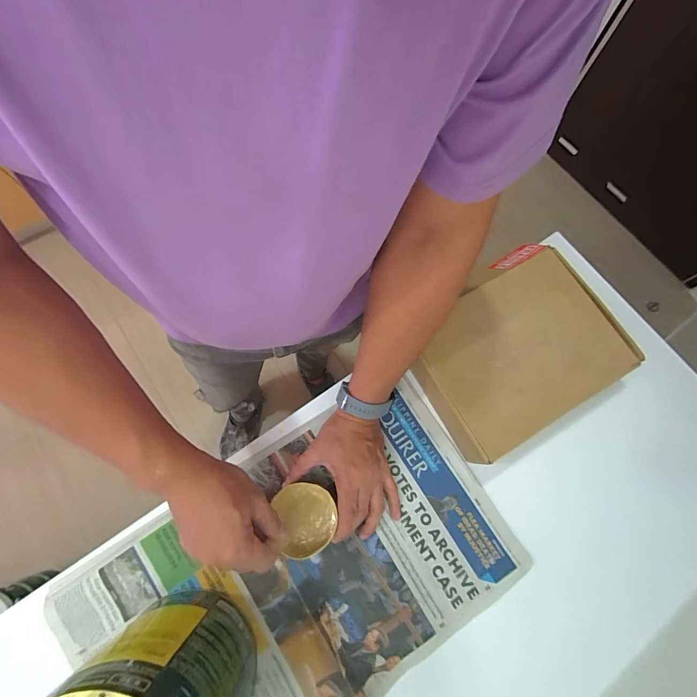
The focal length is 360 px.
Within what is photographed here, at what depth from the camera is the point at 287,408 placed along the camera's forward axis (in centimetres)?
127.7

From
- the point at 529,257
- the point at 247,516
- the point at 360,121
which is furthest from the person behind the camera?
the point at 529,257

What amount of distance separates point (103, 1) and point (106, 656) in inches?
19.26

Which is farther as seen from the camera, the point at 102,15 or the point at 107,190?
the point at 107,190

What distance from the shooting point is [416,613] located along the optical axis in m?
0.43

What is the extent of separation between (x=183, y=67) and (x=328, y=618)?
523 millimetres

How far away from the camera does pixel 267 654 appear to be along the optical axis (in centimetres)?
41.9

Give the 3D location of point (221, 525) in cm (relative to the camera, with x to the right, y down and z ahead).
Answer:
(-11.9, 16.7, 33.4)

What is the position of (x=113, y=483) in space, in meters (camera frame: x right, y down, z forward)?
(-0.776, 0.449, 1.183)

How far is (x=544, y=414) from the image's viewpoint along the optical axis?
0.43 metres

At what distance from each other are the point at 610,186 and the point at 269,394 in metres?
1.61

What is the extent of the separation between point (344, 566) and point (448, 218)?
425 mm

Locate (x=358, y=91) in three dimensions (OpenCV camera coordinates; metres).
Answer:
(0.005, -0.123, 0.171)

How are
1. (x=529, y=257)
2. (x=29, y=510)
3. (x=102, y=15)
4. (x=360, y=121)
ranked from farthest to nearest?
(x=29, y=510), (x=529, y=257), (x=360, y=121), (x=102, y=15)

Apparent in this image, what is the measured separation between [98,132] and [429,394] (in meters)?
0.44

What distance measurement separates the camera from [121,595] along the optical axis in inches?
16.94

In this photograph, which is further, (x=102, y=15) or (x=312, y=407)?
(x=312, y=407)

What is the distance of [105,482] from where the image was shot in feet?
3.88

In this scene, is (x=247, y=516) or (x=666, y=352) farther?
(x=666, y=352)

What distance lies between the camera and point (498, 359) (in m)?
0.46

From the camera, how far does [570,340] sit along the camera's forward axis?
45.3cm

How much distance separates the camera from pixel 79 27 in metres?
0.14

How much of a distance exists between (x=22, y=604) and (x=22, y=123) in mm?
549
